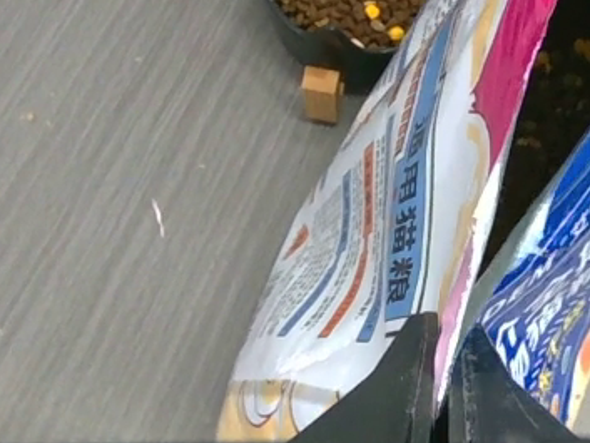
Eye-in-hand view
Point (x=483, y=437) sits 8.3 cm from the camera.
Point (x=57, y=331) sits 45.6 cm from the camera.
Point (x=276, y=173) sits 47.9 cm from the camera.
